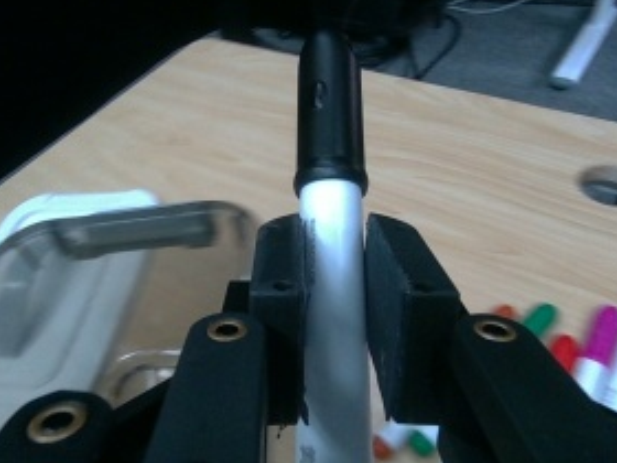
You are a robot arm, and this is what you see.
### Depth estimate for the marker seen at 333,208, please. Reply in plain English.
From where the picture was taken, the marker seen at 333,208 is about 10.4 cm away.

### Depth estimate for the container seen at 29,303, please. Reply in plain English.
From where the picture was taken, the container seen at 29,303 is about 38.8 cm away.

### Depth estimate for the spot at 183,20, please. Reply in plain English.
From where the picture was taken, the spot at 183,20 is about 101.9 cm away.

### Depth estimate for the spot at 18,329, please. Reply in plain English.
From where the picture was taken, the spot at 18,329 is about 36.4 cm away.

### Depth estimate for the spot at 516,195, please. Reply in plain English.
From where the picture was taken, the spot at 516,195 is about 41.3 cm away.

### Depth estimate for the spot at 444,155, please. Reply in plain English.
From where the picture was taken, the spot at 444,155 is about 45.7 cm away.

